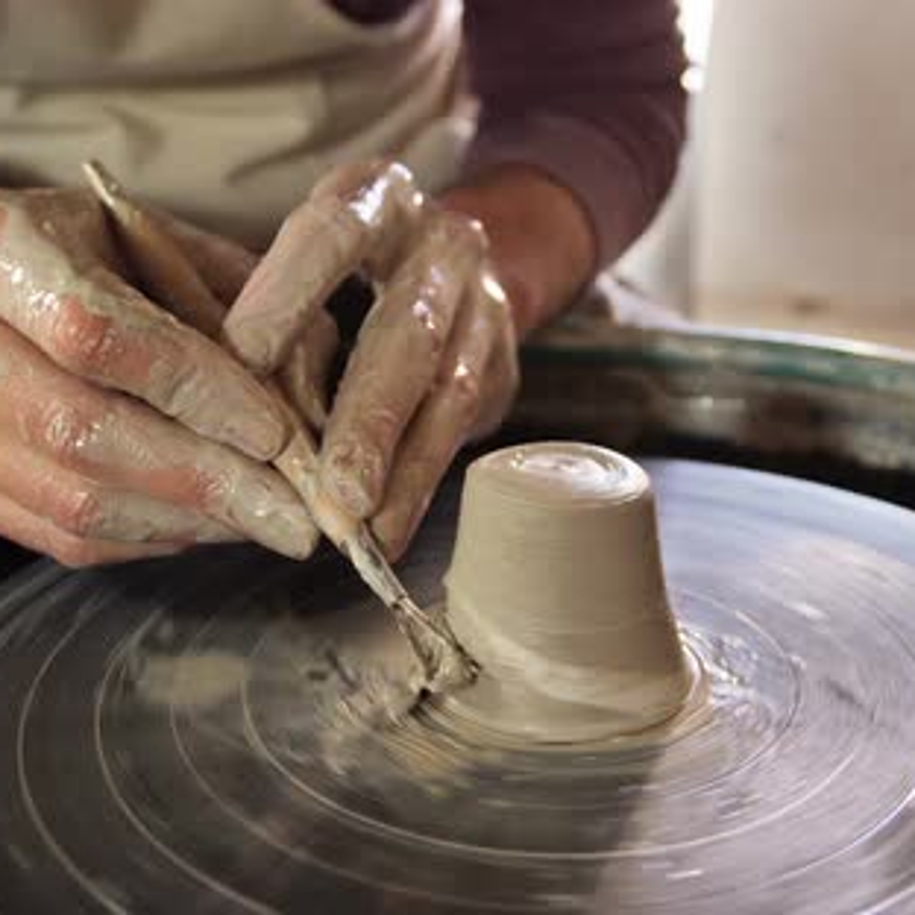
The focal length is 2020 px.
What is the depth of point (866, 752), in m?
0.539
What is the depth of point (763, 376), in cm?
77.4
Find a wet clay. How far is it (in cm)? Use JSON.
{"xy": [564, 596], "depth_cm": 53.7}
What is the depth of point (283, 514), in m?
0.541
